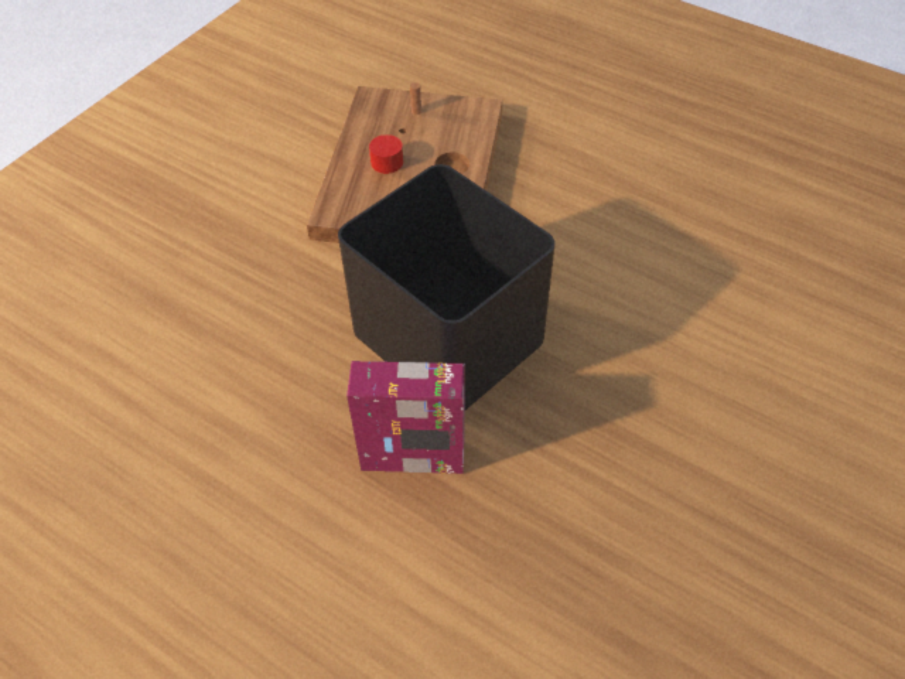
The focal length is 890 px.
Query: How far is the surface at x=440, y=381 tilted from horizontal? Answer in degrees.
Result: Approximately 0 degrees
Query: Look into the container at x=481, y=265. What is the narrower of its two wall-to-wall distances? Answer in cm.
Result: Approximately 7.6 cm
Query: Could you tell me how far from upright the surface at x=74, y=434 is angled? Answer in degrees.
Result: Approximately 90 degrees
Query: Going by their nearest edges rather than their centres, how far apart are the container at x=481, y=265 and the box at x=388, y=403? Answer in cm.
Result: Approximately 1.7 cm
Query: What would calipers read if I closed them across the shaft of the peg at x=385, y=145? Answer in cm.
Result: Approximately 2.2 cm
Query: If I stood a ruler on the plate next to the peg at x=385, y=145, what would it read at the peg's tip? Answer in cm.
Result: Approximately 1.5 cm
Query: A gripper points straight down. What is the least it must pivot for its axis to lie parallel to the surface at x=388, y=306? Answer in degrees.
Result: Approximately 0 degrees
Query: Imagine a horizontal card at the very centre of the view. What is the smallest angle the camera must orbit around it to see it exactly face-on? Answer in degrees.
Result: Approximately 37 degrees
